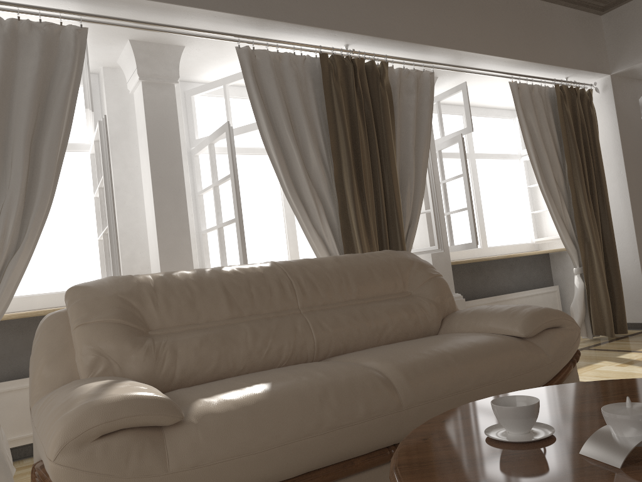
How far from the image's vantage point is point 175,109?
11.2 feet

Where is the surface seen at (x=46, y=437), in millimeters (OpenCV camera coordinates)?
(-704, 503, 1424)

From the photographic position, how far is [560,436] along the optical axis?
1.20 metres

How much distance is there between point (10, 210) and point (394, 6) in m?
2.67

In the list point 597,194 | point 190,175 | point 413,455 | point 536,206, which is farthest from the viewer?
point 536,206

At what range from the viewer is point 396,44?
3.78 m

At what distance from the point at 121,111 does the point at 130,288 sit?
1.87 metres

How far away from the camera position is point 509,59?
432 centimetres

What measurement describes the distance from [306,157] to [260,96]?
1.51 feet

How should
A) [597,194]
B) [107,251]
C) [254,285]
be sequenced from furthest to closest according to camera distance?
1. [597,194]
2. [107,251]
3. [254,285]

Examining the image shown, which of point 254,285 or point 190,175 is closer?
point 254,285

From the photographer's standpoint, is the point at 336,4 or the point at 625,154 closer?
the point at 336,4

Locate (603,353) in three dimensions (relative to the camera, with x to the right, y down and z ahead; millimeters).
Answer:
(2065, 823, 4065)

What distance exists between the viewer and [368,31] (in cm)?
359

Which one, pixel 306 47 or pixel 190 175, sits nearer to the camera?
pixel 306 47

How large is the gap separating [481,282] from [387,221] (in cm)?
187

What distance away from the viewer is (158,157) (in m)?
3.32

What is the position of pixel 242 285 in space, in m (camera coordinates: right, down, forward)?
(-0.33, 0.19, 2.33)

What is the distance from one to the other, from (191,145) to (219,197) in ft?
1.81

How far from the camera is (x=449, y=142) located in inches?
179

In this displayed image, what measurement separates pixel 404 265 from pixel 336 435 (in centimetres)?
126

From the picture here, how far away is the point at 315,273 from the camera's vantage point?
2.54 meters

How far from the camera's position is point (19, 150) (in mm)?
2590
